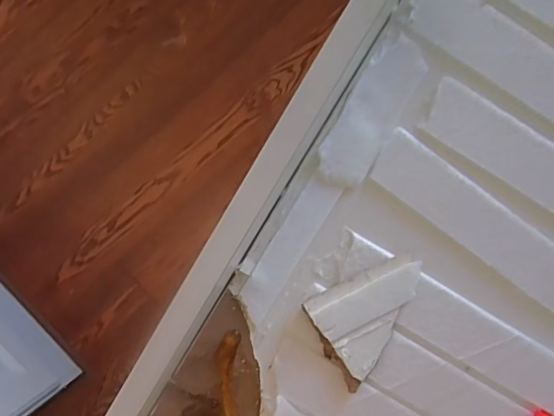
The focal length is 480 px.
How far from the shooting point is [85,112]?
1014 mm

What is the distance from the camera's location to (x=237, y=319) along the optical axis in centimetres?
25.1

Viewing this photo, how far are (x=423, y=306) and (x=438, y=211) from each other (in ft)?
0.162

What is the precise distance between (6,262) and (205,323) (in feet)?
3.121

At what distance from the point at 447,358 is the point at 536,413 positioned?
0.054 meters

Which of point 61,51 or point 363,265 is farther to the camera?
point 61,51

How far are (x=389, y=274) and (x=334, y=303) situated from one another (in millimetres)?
32

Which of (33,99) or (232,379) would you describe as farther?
(33,99)

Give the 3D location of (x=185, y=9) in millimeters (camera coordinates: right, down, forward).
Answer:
(-173, -380, 986)

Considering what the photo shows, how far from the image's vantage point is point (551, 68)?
0.769 ft

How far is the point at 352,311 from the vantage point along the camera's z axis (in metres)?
0.240

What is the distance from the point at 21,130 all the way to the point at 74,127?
0.362 feet

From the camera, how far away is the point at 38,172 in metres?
1.026

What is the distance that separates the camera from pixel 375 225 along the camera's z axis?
24.6cm

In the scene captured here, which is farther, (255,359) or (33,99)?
(33,99)

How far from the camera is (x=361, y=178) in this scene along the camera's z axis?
0.244m

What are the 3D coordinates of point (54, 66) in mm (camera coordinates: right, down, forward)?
(-436, -274, 1016)

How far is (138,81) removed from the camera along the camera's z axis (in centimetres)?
100.4

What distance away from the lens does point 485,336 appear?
239mm

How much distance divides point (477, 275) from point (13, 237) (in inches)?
40.36

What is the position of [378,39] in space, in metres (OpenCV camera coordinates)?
(0.051, -0.083, 0.244)
